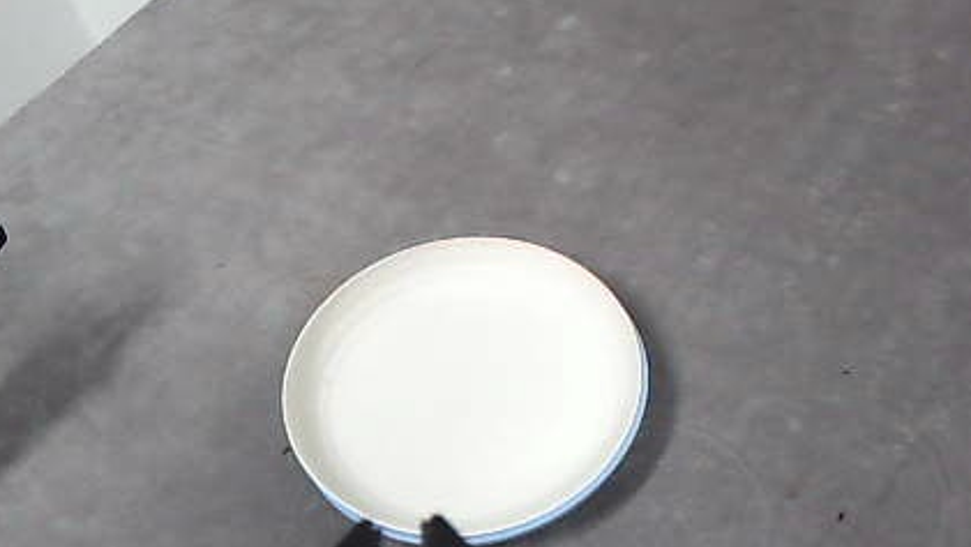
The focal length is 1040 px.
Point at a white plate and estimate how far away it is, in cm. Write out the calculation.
Pixel: (462, 386)
Opposite edges: (306, 470), (623, 311)
Span in pixels = √((623 − 306)² + (470 − 311)²) = 355 px
Real span ≈ 19.8 cm
Depth = focal length × real span ÷ span in pixels = 1040 × 19.8 ÷ 355 = 58.0 cm
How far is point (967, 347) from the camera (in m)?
0.54
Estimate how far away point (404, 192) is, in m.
0.73
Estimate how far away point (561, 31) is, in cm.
80.9
